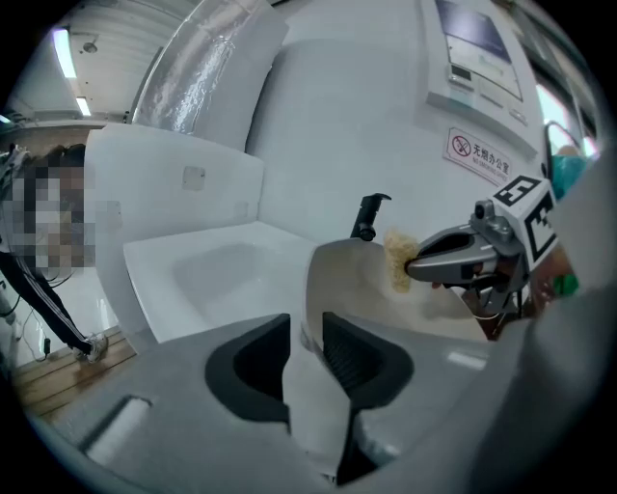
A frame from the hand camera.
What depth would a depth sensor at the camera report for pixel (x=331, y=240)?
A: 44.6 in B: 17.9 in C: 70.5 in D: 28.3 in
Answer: B: 17.9 in
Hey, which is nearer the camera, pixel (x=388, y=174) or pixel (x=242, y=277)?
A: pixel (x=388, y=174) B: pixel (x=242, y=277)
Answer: B: pixel (x=242, y=277)
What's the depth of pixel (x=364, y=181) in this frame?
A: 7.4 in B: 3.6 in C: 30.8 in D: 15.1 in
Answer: D: 15.1 in
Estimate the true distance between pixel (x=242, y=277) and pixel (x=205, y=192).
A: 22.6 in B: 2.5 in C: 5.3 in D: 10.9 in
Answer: D: 10.9 in
